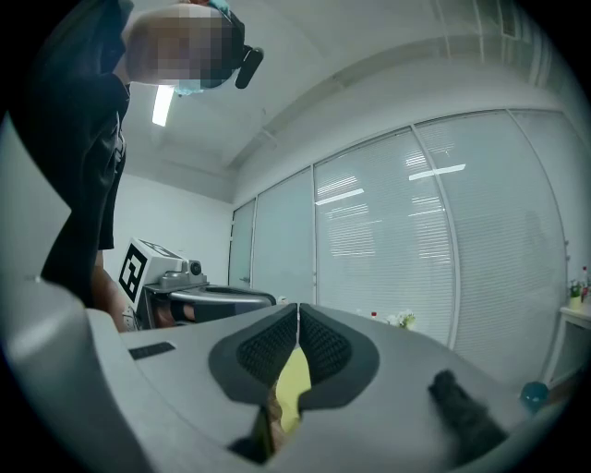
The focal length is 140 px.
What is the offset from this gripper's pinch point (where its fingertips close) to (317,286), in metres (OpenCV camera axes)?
(0.190, 0.434, 1.167)

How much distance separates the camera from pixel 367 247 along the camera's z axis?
104.0cm

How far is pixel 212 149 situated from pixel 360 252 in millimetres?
3254

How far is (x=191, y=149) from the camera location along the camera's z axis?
2.23 meters

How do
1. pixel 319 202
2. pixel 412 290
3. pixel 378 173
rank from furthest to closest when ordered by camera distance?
pixel 319 202 > pixel 378 173 > pixel 412 290

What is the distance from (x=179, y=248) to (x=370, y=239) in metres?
2.78

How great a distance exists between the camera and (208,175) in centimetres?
250.4

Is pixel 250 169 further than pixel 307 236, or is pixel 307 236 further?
pixel 250 169

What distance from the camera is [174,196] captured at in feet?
6.55

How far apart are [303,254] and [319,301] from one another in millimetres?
489

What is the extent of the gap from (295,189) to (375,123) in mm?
1161

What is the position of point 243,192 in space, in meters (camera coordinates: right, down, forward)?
(-1.071, -0.844, 2.580)

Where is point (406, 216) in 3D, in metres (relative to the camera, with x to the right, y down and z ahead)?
(0.801, -0.139, 0.872)

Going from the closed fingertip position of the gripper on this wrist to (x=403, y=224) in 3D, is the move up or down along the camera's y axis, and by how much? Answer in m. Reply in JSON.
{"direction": "up", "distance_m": 0.138}

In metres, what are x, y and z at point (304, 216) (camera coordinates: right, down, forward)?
(0.070, -0.205, 1.503)

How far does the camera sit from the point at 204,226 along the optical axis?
2.35 m

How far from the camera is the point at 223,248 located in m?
2.56

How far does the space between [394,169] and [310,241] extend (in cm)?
100.7

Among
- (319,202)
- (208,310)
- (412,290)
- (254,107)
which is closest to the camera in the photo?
(208,310)

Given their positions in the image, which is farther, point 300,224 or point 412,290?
point 300,224

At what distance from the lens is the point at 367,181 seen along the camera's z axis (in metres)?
1.11

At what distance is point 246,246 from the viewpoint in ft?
7.18

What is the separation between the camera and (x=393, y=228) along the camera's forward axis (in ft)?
3.04

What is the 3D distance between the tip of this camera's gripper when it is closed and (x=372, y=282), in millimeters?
1084

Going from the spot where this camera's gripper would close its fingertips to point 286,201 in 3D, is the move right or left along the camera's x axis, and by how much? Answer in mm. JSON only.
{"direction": "left", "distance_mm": 133}

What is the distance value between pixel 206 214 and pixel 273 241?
1665 millimetres

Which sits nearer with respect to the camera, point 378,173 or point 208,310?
point 208,310
